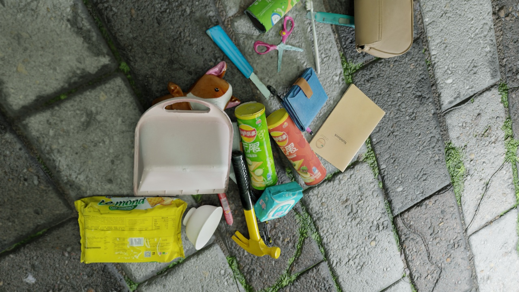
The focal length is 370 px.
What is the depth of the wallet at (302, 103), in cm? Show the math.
Edge pixels: (311, 67), (302, 131)
Actual size across the line of sight ≈ 15.8 cm
Apparent size = √((311 - 302)² + (131 - 67)²) = 65 px
Distance from the camera = focal length × actual size / apparent size = 370 × 15.8 / 65 = 89.9 cm
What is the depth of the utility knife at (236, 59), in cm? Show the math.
Edge pixels: (210, 27), (270, 94)
Actual size across the line of sight ≈ 21.1 cm
Apparent size = √((270 - 210)² + (94 - 27)²) = 90 px
Distance from the camera = focal length × actual size / apparent size = 370 × 21.1 / 90 = 86.7 cm
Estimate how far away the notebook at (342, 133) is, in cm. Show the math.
Edge pixels: (369, 97), (324, 159)
Actual size across the line of sight ≈ 21.0 cm
Apparent size = √((369 - 324)² + (159 - 97)²) = 77 px
Distance from the camera = focal length × actual size / apparent size = 370 × 21.0 / 77 = 100.9 cm
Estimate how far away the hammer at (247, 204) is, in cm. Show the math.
Edge pixels: (233, 151), (274, 258)
Actual size across the line of sight ≈ 28.9 cm
Apparent size = √((274 - 233)² + (258 - 151)²) = 115 px
Distance from the camera = focal length × actual size / apparent size = 370 × 28.9 / 115 = 93.0 cm
